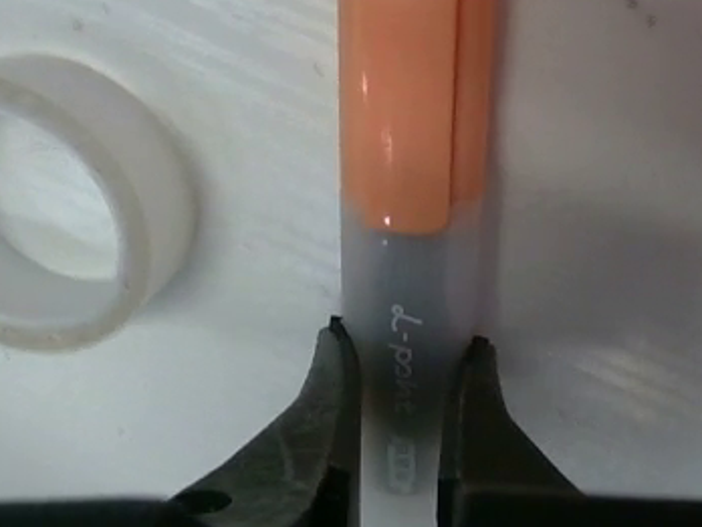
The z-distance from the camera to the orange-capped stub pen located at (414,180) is 12.0 cm.
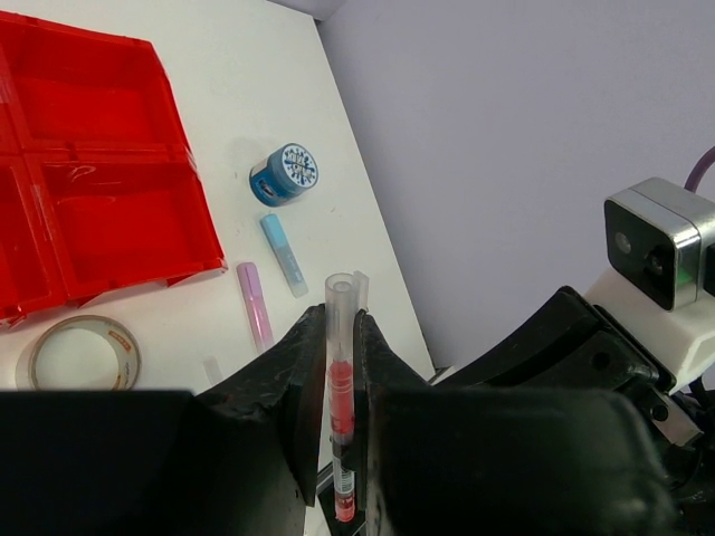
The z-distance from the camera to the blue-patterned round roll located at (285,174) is 55.2 cm.
